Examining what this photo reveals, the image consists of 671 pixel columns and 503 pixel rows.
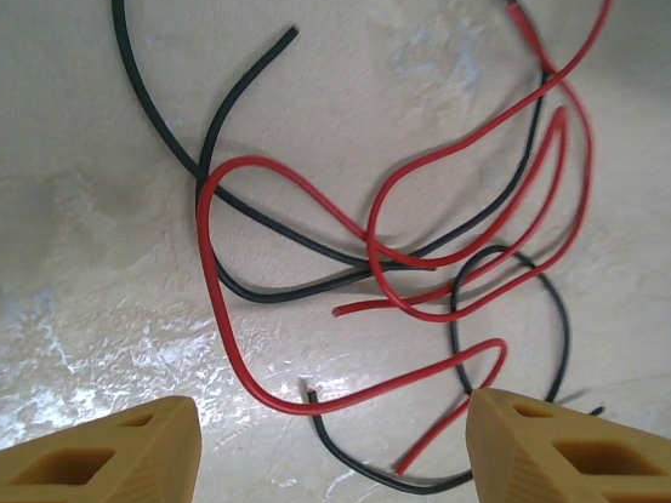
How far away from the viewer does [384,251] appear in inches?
7.02

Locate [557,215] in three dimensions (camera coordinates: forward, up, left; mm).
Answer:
(223, 17, -104)

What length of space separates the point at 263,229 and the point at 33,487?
107 mm

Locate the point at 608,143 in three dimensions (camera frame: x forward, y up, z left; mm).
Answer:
(232, 53, -134)

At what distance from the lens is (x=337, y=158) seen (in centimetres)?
16.8

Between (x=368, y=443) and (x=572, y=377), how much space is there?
12.1 cm

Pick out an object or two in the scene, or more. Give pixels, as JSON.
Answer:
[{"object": "red cable", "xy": [222, 307]}, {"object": "black cable", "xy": [155, 113]}]

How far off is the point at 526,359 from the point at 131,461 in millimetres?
201

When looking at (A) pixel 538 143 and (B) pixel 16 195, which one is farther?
(A) pixel 538 143

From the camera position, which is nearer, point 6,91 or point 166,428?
point 166,428

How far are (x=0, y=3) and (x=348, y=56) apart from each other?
103mm

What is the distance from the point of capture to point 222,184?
151 millimetres

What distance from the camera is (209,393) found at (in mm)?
159

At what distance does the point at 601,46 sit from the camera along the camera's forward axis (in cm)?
22.1

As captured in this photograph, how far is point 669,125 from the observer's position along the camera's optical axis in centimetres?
25.3

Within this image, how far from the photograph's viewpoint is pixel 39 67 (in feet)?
0.406

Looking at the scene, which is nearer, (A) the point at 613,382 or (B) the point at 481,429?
(B) the point at 481,429

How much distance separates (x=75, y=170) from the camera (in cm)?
13.1
